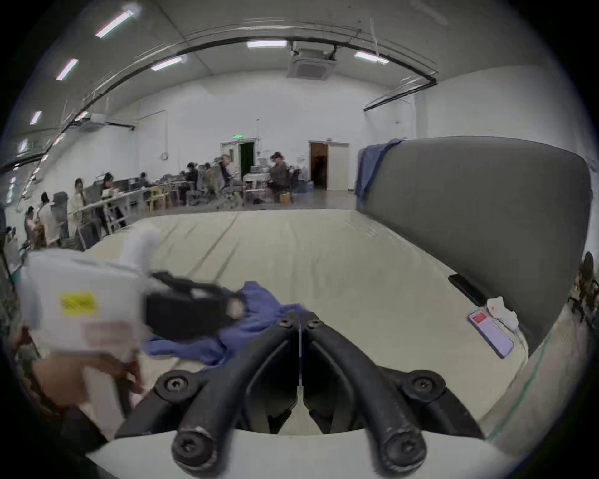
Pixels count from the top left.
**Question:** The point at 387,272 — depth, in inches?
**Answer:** Somewhere near 20.9 in.

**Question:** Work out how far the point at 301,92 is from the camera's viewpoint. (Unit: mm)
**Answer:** About 5484 mm from the camera.

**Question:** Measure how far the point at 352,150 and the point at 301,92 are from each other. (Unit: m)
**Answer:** 3.200 m or so.

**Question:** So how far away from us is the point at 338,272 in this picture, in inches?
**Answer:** I'd say 21.2 in.

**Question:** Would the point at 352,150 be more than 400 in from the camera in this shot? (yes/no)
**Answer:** no

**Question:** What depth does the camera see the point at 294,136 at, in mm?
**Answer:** Roughly 6183 mm from the viewpoint.

